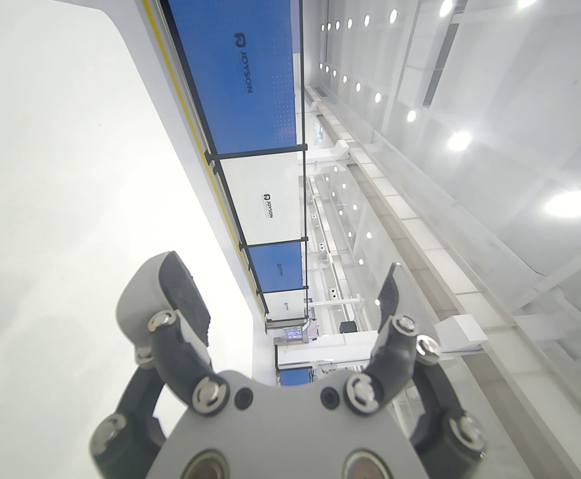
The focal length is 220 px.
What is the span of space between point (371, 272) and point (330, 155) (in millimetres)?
3904

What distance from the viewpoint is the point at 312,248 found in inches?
248.57

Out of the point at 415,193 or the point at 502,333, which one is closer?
the point at 502,333

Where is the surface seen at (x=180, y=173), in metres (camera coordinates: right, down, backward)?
(-0.220, -0.170, -0.434)

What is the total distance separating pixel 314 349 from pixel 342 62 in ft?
29.829

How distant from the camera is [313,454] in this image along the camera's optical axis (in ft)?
0.163

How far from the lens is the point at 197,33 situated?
149.6cm

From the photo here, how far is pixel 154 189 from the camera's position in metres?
0.343

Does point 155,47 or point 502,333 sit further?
point 502,333

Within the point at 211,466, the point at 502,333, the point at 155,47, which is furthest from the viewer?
the point at 502,333

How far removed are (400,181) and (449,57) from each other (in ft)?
8.335

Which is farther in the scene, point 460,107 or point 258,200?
point 460,107

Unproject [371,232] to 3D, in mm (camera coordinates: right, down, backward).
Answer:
(2201, -548, -5267)

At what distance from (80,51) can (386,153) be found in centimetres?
690.6

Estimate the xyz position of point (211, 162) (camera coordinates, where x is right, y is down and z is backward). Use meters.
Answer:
(-0.787, -0.987, -2.225)

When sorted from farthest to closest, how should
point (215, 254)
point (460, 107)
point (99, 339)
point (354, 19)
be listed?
point (354, 19), point (460, 107), point (215, 254), point (99, 339)

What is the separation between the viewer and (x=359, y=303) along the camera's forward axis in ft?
18.213

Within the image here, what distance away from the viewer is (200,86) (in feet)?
5.790

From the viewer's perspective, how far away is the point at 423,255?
13.537 feet

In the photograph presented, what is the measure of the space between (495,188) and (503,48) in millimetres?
2179

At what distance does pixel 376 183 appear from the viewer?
216.54 inches

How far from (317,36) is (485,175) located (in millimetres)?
7455

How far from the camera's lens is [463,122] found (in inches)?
147.24
